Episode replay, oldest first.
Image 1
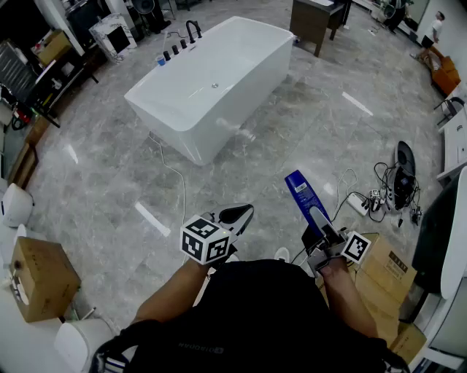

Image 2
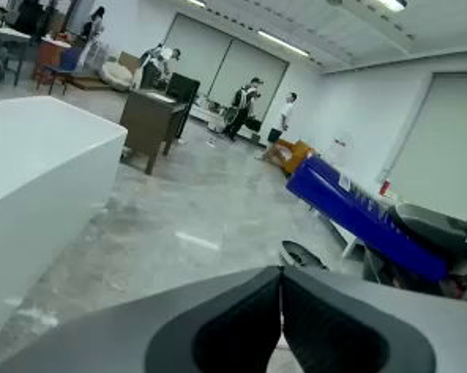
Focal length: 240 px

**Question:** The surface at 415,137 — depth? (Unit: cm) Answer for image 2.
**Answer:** 245

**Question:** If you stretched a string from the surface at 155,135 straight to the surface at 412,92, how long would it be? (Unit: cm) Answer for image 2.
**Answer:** 333

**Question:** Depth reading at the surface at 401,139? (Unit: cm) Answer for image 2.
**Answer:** 264

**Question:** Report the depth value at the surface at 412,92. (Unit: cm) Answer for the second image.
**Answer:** 254

